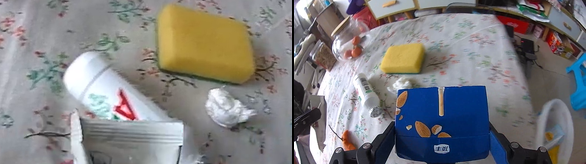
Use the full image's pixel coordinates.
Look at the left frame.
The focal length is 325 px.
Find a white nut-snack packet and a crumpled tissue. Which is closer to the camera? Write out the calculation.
White nut-snack packet: at (130, 151), depth ~ 11.9 cm
Crumpled tissue: at (227, 109), depth ~ 26.4 cm
Depths: 11.9 < 26.4
Answer: white nut-snack packet
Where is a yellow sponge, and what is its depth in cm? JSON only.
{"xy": [206, 51], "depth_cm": 26.8}
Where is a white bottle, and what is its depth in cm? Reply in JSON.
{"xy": [109, 93], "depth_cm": 21.9}
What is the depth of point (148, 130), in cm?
11.9
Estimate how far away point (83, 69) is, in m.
0.22
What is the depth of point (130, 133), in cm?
11.9
